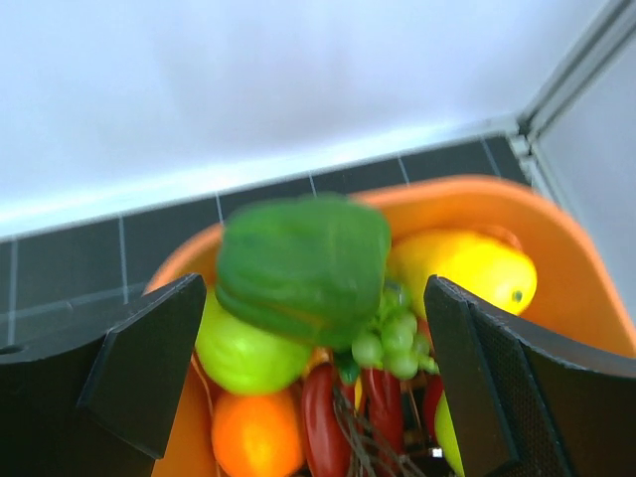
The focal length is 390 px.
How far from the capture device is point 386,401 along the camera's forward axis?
11.30 inches

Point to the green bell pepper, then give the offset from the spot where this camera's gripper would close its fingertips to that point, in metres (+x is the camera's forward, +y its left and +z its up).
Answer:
(303, 262), offset (0.037, 0.005, 0.006)

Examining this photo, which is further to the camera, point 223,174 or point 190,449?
point 223,174

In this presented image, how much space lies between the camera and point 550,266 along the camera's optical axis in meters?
0.26

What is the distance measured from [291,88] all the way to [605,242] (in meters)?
0.36

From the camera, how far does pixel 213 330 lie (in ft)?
0.75

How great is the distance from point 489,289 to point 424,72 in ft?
0.77

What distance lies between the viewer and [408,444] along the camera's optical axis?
0.31m

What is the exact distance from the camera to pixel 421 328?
253mm

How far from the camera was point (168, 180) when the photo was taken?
0.41 metres

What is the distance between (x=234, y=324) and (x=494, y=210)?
18.3 centimetres

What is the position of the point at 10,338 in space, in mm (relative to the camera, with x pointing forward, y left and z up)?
(364, 292, -95)

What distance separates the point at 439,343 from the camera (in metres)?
0.13

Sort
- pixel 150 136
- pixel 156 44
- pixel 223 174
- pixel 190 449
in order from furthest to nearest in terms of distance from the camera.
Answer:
pixel 223 174, pixel 150 136, pixel 156 44, pixel 190 449

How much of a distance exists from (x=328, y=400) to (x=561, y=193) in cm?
37.8

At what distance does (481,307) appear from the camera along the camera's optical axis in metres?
0.11

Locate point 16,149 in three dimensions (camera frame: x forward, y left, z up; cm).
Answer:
(32.3, 25.5, 7.4)

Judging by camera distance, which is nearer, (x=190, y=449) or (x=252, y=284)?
(x=252, y=284)
